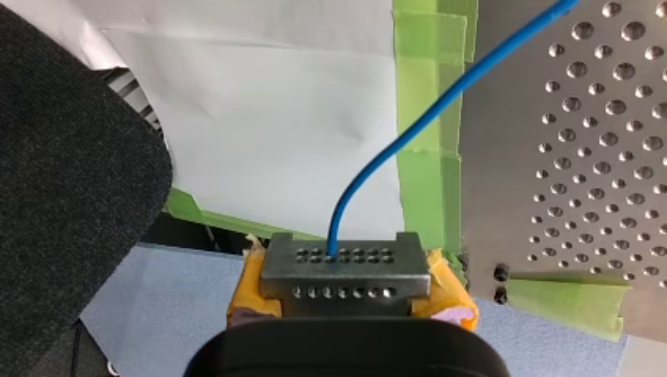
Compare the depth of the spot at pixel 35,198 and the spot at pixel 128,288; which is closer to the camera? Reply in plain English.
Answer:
the spot at pixel 35,198
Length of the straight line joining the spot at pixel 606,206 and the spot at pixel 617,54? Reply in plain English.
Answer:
They're about 0.100 meters apart.
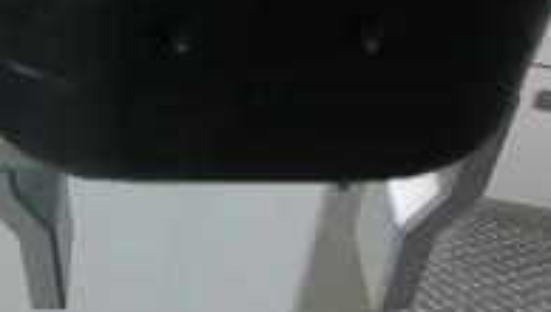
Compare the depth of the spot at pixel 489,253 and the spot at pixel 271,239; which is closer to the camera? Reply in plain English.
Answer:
the spot at pixel 489,253
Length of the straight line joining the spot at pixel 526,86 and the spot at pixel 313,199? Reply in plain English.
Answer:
They're about 0.344 meters apart.
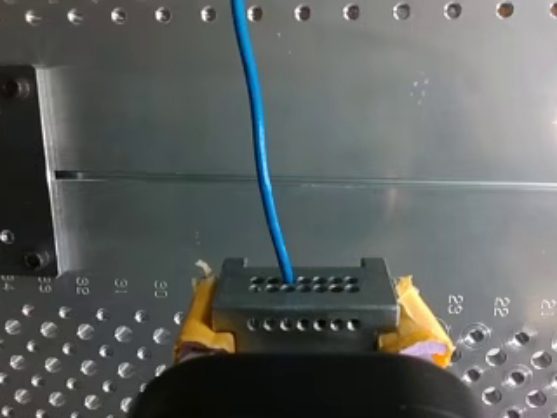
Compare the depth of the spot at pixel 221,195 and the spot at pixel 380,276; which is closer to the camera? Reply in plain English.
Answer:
the spot at pixel 380,276
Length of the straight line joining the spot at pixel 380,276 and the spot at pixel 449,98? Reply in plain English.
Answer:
They're about 0.121 meters apart.
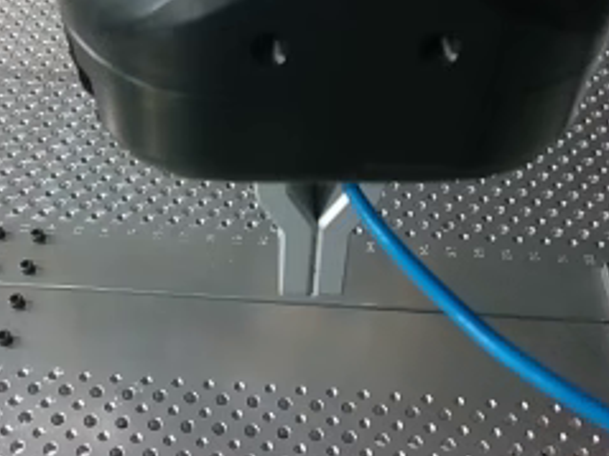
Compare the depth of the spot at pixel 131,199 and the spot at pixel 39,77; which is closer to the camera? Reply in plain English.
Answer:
the spot at pixel 131,199
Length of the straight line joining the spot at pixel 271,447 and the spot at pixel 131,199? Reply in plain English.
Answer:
They're about 0.229 meters apart.
